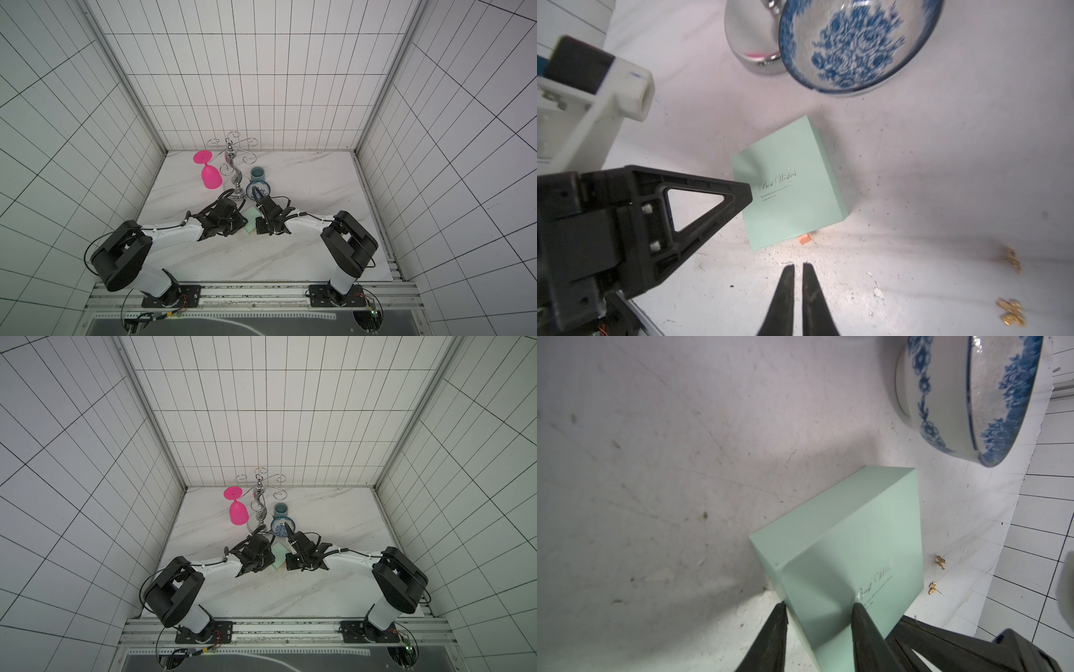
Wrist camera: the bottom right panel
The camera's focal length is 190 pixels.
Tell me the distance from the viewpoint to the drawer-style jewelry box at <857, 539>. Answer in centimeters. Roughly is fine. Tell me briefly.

Maybe 9 cm.

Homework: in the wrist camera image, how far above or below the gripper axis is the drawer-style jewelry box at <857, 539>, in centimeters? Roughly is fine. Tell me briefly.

Should be 3 cm up.

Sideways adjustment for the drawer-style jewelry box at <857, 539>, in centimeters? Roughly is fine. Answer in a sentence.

My estimate is 2 cm to the right.

